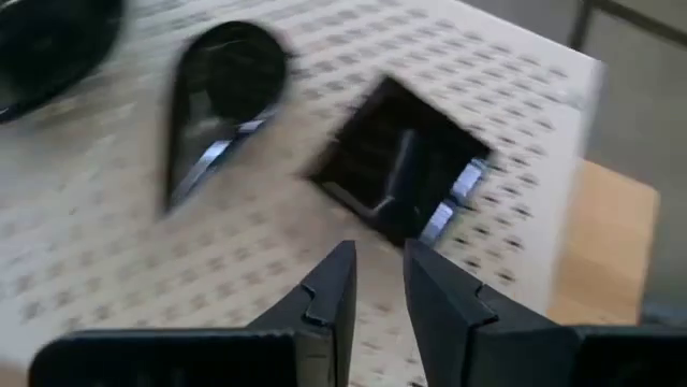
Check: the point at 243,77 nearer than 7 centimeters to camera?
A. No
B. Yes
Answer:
A. No
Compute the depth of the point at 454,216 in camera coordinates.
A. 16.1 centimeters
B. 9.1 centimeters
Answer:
A. 16.1 centimeters
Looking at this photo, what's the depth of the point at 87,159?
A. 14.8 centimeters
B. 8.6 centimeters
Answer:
A. 14.8 centimeters
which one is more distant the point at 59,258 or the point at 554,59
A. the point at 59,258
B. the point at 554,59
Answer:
B. the point at 554,59
